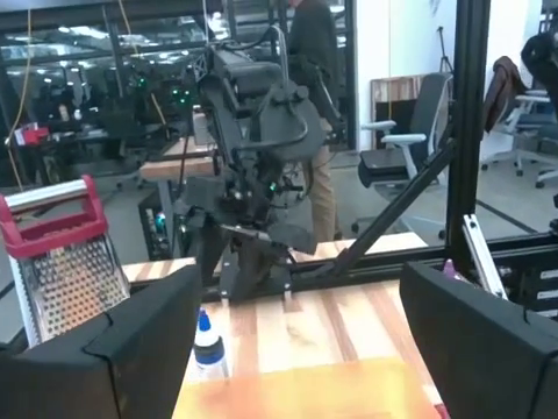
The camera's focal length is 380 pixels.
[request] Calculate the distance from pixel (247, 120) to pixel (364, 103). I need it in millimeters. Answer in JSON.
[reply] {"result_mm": 4621}
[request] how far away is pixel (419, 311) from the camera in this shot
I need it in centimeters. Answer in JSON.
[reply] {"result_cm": 9.6}
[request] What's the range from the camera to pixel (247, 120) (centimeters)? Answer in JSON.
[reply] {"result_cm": 41.6}
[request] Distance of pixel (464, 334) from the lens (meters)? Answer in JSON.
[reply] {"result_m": 0.078}
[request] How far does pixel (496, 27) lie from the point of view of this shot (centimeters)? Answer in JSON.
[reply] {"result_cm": 375.0}
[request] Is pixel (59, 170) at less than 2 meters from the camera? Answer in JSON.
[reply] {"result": false}
